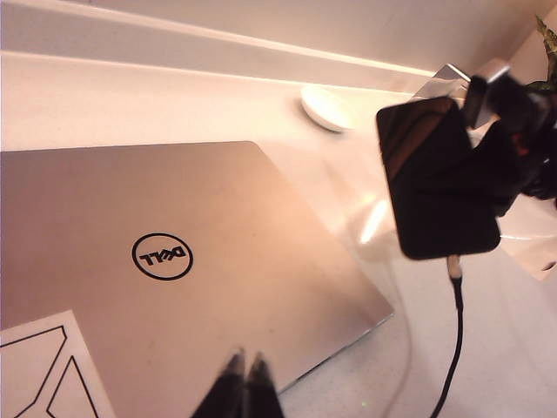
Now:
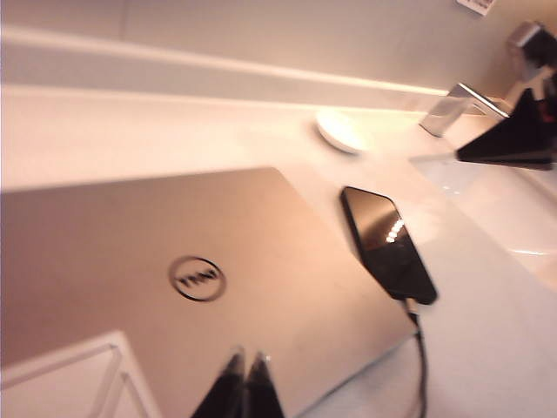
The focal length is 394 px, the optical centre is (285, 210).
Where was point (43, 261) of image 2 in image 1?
out of view
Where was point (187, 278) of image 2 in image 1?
[151, 255]
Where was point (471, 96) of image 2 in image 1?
[459, 77]
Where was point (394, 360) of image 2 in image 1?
[373, 343]
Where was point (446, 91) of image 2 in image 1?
[433, 73]
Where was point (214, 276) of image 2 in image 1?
[181, 253]
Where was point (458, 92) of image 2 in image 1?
[445, 74]
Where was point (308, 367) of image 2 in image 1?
[280, 350]
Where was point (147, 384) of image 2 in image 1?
[98, 368]
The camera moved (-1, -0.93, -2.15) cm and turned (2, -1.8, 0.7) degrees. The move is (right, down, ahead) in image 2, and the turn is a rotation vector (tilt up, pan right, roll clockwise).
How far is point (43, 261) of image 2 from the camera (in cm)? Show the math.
In image 1: out of view, so can't triangulate
Estimated depth ~ 25.4 cm
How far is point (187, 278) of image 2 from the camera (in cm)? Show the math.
In image 1: (151, 255)
Lens distortion: small
Without the rotation = (151, 255) rotated by (-2, 1.8, -0.7) degrees = (165, 270)
Parallax in x = 165 - 187 = -22 px
Pixels from centre = 165 - 285 = -120 px
Depth = (focal length * move right - pixels from centre * move ahead) / parallax = (394 * (-1) - (-120) * (-2.15)) / (-22) = (-394 - 258) / (-22) = -652 / (-22) = 29.6 cm
